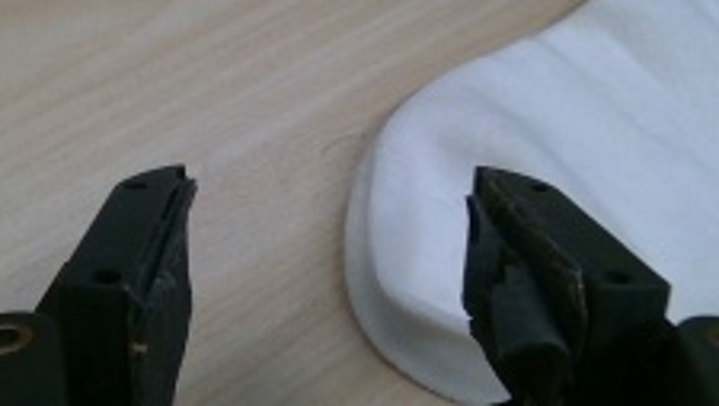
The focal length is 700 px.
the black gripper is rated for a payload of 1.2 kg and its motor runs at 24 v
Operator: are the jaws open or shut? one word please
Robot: open
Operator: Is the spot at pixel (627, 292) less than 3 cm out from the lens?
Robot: no
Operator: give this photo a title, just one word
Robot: fabric
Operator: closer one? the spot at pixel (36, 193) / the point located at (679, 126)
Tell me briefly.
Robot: The spot at pixel (36, 193), by the look of it.
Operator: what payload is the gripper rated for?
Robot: 1.2 kg
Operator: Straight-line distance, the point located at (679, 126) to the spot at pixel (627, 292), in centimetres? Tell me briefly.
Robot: Roughly 13.5 cm in a straight line.
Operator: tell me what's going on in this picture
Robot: two black gripper fingers reach in from the bottom left and right over a pale wood-grain surface. a piece of white fabric with a rounded end lies on the right, partly behind the right finger and running out of the frame.
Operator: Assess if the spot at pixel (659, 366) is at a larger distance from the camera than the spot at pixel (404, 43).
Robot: no
